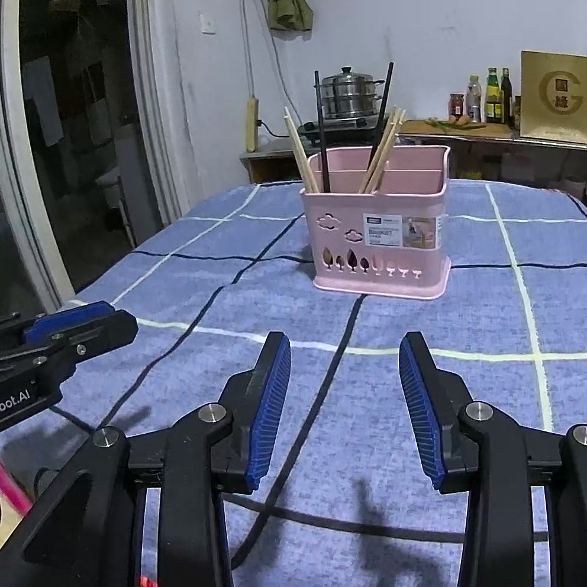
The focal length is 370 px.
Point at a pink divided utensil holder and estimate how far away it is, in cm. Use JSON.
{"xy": [395, 261], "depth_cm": 36.2}
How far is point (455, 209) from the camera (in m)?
0.572
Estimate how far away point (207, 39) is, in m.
1.200
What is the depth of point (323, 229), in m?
0.376
